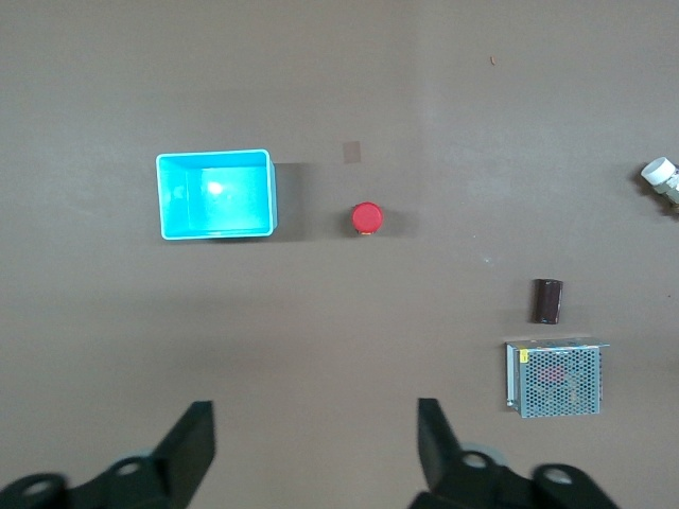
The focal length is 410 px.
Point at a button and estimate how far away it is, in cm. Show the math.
Location: (366, 218)
Opposite edges: (350, 218), (383, 218)
Apparent size = 383 - 350 = 33 px
Actual size: about 4.1 cm
Depth = focal length * actual size / apparent size = 410 * 4.1 / 33 = 50.9 cm
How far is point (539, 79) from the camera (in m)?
0.563
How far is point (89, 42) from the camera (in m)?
0.569
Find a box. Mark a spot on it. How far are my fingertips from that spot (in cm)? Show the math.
Where the fingertips would meet: at (317, 414), depth: about 16.4 cm
Box: at (271, 191), depth: about 51.7 cm
Forward = object depth - fingertip depth = 51.7 - 16.4 = 35.3 cm
Right of the fingertips: about -8.0 cm
Down from the fingertips: about -14.7 cm
Straight-line distance = sqrt(forward^2 + right^2 + down^2) = sqrt(35.3^2 + (-8.0)^2 + (-14.7)^2) = 39.1 cm
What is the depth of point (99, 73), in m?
0.573
